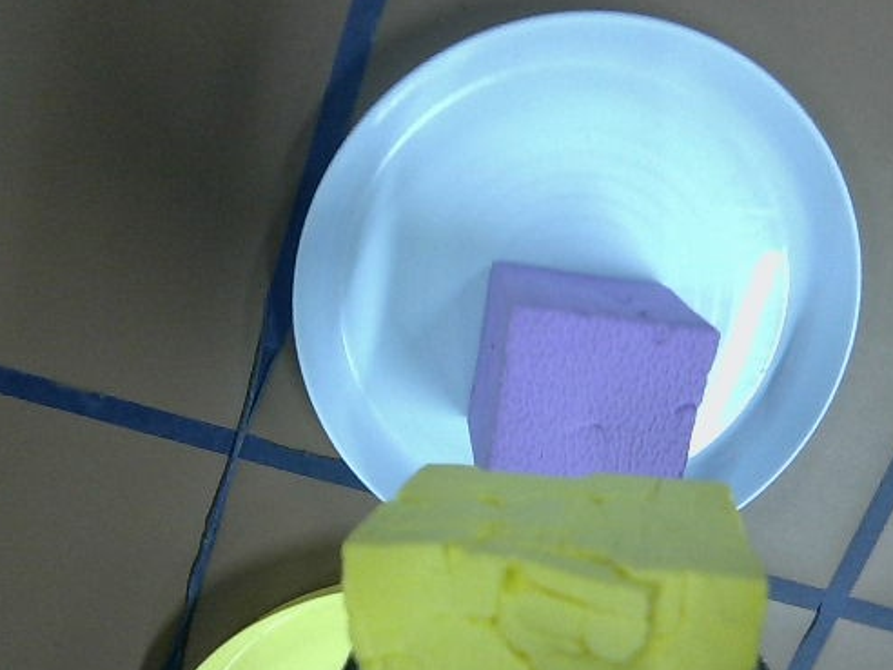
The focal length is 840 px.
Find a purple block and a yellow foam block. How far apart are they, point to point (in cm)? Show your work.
Purple block: pixel (590, 373), depth ~ 23.1 cm
Yellow foam block: pixel (550, 630), depth ~ 11.7 cm
Gap in the image plane ~ 3.9 cm
Depth gap = 23.1 - 11.7 = 11.4 cm
Distance = sqrt(gap in the image plane**2 + depth gap**2) = sqrt(3.9**2 + 11.4**2) = 12.0 cm
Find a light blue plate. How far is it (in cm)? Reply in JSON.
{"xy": [443, 193], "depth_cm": 27.3}
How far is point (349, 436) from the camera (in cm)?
28.5
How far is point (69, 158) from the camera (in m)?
0.27
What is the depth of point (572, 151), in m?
0.27
